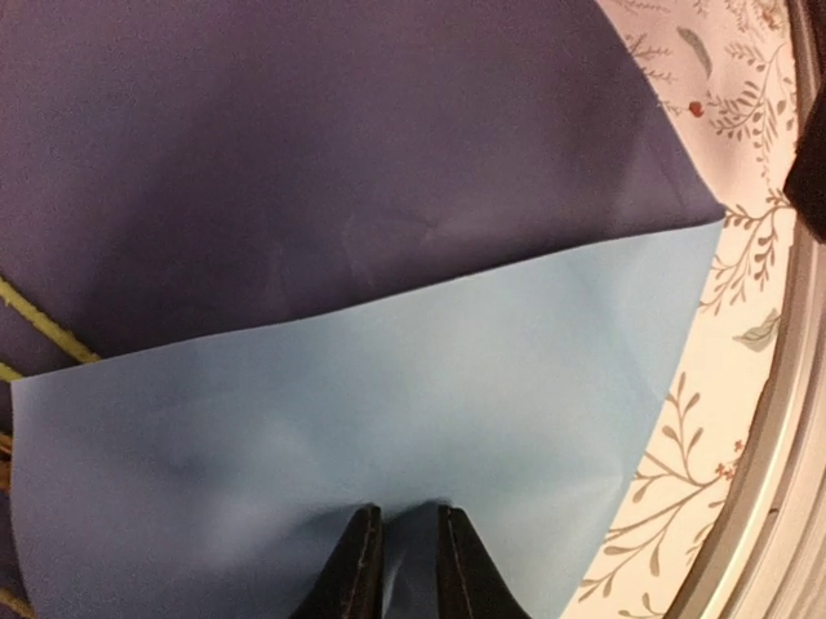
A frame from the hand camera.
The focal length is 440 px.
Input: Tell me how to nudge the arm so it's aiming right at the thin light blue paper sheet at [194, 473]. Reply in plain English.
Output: The in-plane displacement between the gripper axis and the thin light blue paper sheet at [194, 473] amounts to 5.0cm left and 1.3cm up.
